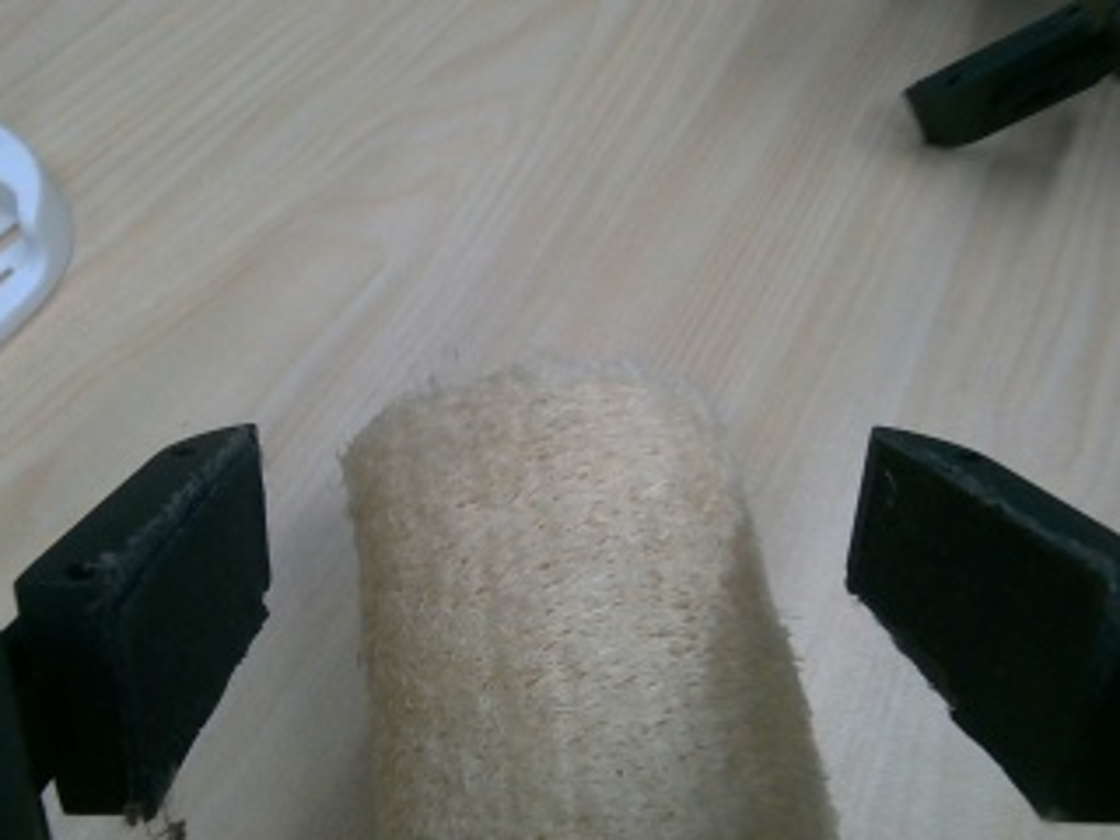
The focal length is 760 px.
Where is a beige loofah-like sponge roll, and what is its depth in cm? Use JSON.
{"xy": [589, 708], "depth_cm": 8.6}
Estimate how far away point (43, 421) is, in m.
0.163
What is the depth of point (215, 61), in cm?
21.8
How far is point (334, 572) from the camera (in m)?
0.152
